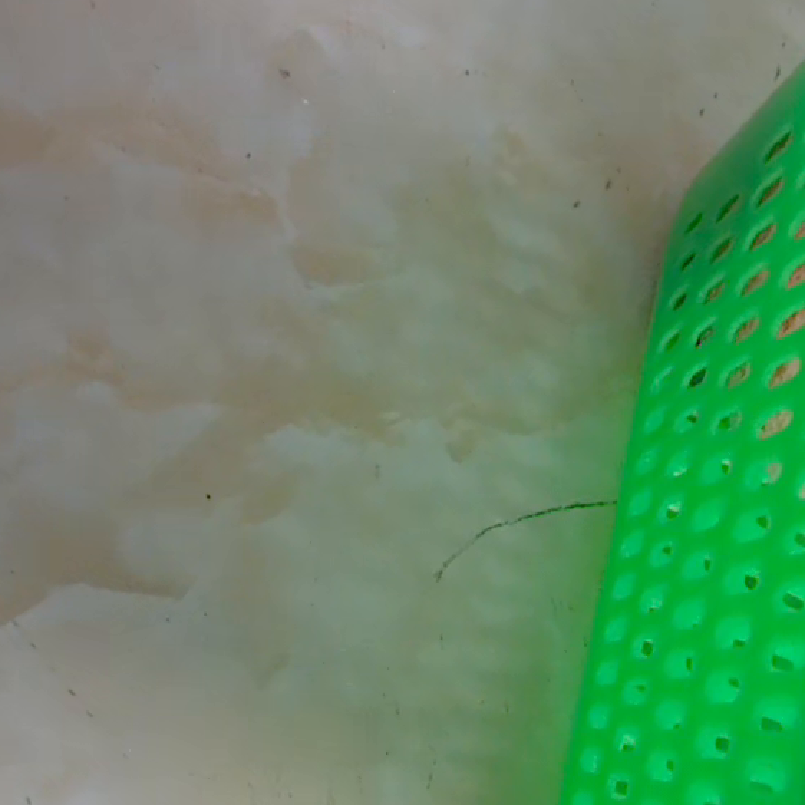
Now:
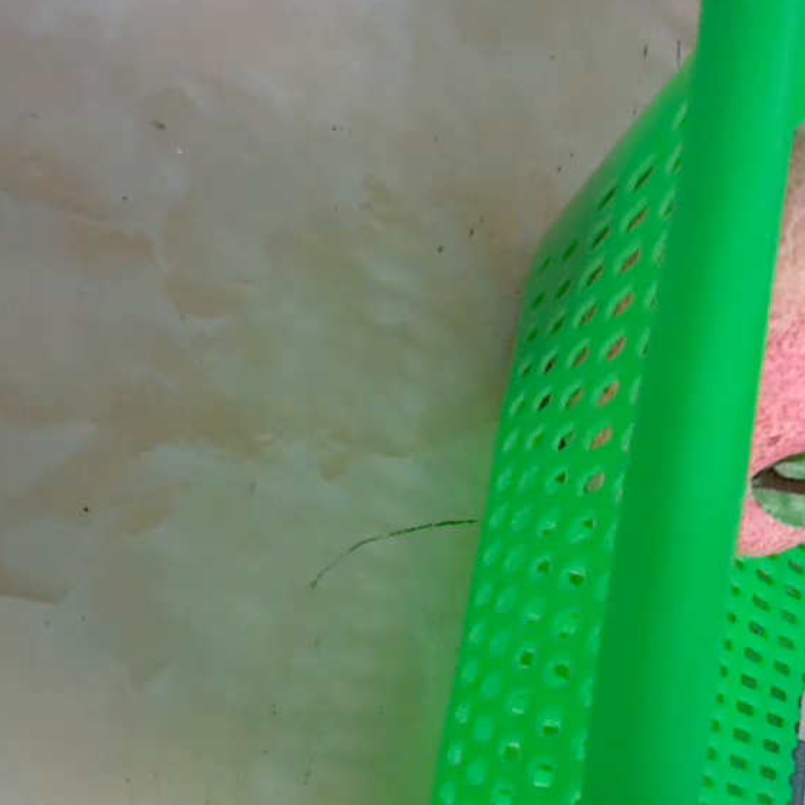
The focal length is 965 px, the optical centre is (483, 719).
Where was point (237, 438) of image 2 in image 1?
[362, 416]
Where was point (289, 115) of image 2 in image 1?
[419, 58]
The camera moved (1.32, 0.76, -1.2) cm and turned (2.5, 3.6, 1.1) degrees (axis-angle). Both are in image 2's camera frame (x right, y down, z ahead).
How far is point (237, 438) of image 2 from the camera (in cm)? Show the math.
Match in image 1: (362, 416)
Lens distortion: small, but non-square pixels can throw off triangulation
Depth by eye ≈ 17.4 cm
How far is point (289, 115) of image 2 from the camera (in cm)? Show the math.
Match in image 1: (419, 58)
Lens distortion: small, but non-square pixels can throw off triangulation
Depth by eye ≈ 18.1 cm
